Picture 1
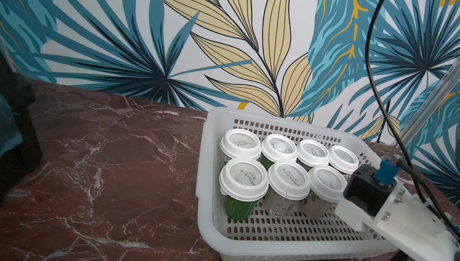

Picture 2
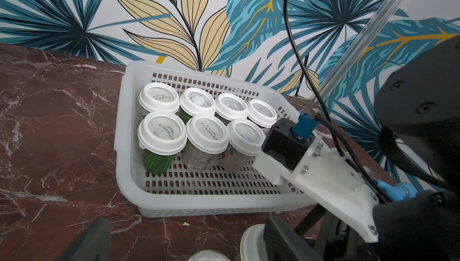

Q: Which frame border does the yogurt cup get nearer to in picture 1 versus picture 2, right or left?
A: right
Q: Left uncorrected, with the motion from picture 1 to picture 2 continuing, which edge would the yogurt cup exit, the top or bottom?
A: top
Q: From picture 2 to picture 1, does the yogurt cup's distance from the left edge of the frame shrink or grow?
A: grow
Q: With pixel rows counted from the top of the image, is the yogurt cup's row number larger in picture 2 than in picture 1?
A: no
